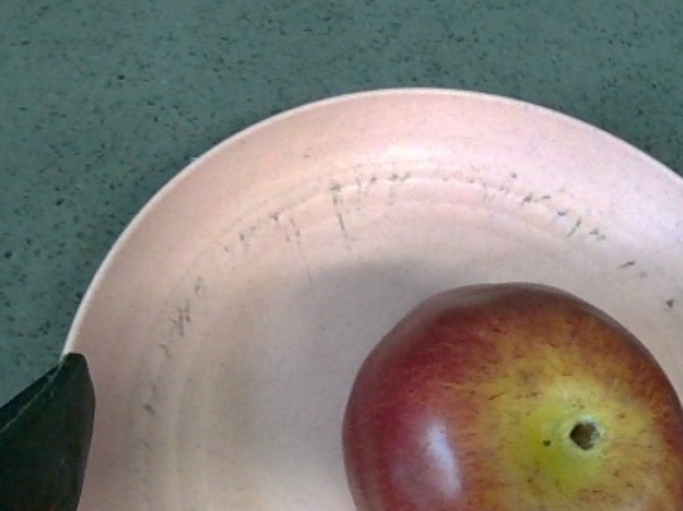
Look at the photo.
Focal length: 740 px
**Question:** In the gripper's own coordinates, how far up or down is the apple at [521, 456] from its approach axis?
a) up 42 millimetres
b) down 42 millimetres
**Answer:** b

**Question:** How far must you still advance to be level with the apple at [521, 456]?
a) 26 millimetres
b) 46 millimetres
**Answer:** a

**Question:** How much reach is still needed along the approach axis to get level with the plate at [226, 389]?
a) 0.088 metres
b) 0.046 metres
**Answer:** a

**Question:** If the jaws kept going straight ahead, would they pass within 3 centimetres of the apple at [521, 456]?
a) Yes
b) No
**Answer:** b

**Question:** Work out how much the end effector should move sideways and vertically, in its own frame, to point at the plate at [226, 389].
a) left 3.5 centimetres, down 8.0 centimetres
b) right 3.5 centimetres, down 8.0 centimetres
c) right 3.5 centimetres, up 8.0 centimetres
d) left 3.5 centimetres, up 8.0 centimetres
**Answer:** a

